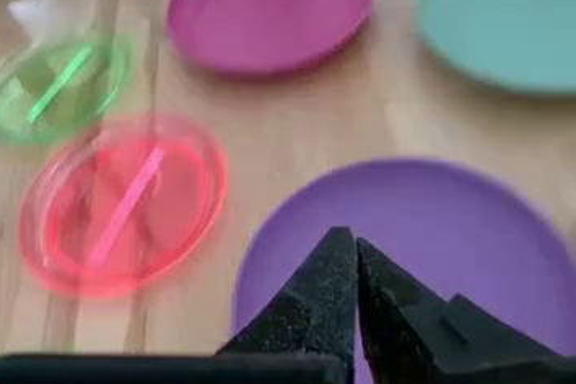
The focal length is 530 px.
Compared with the jaws, the purple plate at pixel (425, 251) is off to the right.
In the gripper's forward direction, the gap from the tips to the purple plate at pixel (425, 251) measures 19.5 centimetres.
